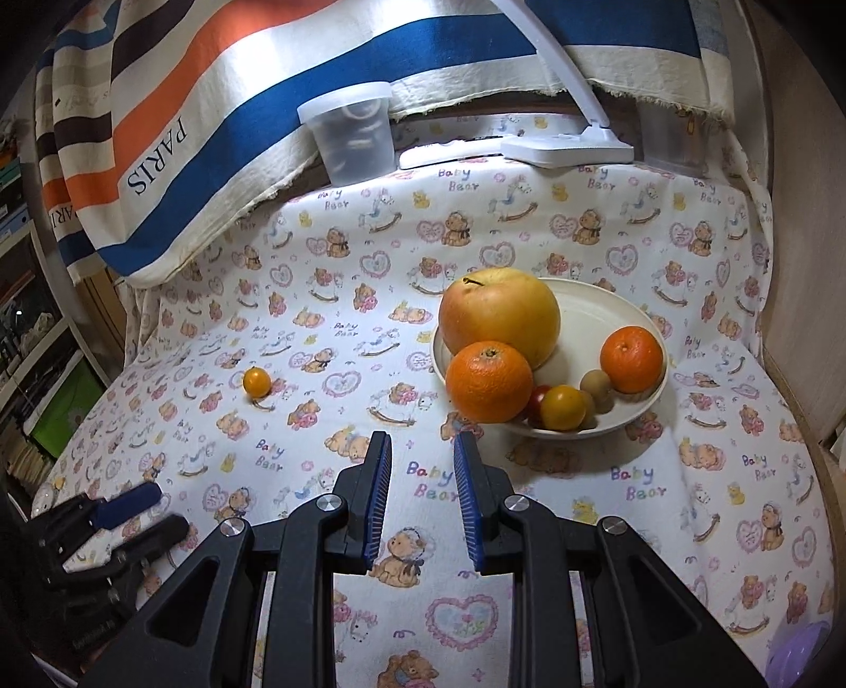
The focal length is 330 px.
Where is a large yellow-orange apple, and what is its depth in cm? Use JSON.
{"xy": [495, 304], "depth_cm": 20.0}
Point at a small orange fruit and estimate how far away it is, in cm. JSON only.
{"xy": [489, 378], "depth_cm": 16.7}
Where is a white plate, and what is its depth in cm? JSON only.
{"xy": [591, 311], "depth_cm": 28.2}
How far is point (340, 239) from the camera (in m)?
0.33
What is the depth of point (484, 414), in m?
0.17
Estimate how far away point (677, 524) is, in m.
0.13
